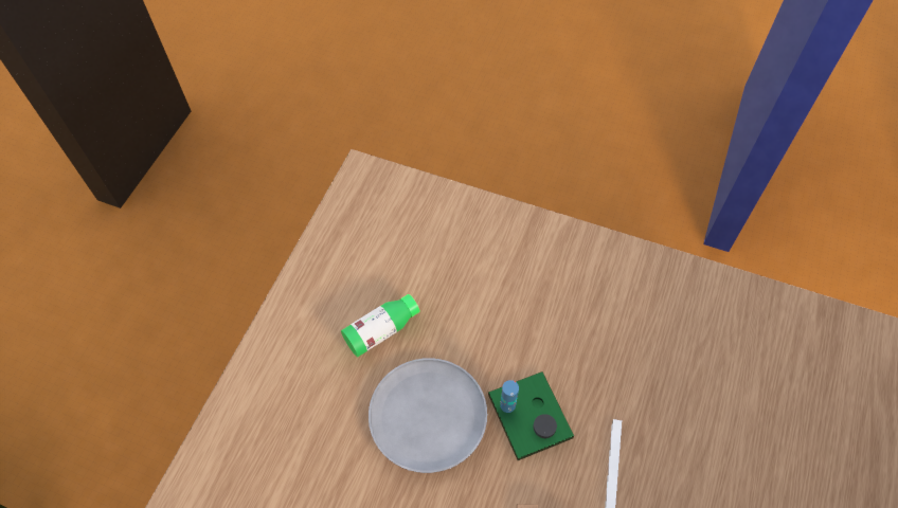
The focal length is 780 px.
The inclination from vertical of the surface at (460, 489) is 90°.
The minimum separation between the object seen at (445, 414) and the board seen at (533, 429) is 0.8 cm.
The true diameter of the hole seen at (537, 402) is 1.6 cm.
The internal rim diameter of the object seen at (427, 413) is 14.9 cm.
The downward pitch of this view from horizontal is 59°.
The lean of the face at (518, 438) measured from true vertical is 90°.
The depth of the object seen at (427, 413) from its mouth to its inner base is 1.1 cm.
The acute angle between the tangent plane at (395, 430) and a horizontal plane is 0°.
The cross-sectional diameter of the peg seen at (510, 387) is 2.0 cm.
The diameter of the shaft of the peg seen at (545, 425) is 3.0 cm.
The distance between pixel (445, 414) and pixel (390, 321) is 14.4 cm.
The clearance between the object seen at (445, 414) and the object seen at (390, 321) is 4.2 cm.
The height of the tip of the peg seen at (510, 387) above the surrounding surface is 6.2 cm.
